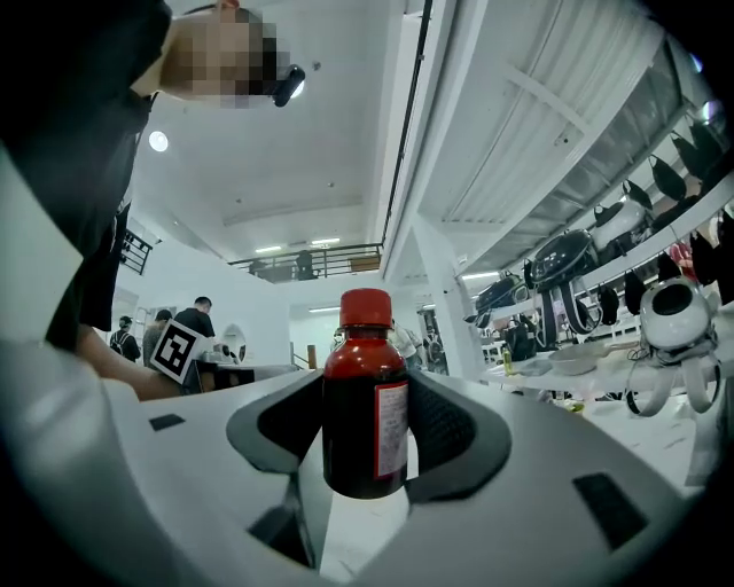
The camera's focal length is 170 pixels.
- I want to know how far pixel (276, 178) is from the camera. [m]
= 4.08
- Would pixel (377, 214) be more than 9 m from the camera in this shot? (Y/N)
= N
- Estimate the distance from the camera to pixel (420, 146). [m]
= 1.28
- Find the depth of pixel (268, 308). [m]
= 2.34
- Estimate the camera's range to pixel (332, 155). [m]
= 3.78
- Tell me how far into the scene pixel (291, 249) sits, measured from the camera. [m]
= 6.89
